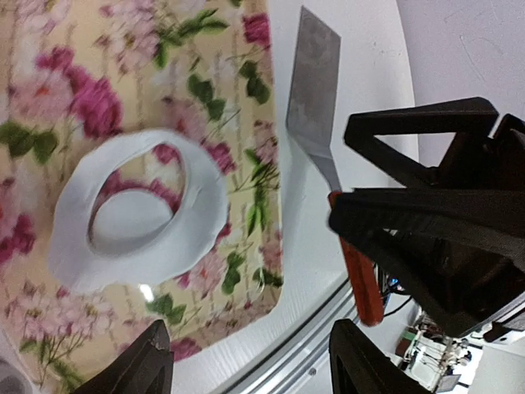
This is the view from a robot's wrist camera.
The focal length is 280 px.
### What horizontal direction in the frame should the spatula near 316,67 be shifted so that it lines up with the gripper?
left

### Are my jaws positioned on the left of the tray near 95,70?
no

### depth check: moving the tray near 95,70 to the spatula near 316,67, does it go closer to the camera or farther from it?
farther

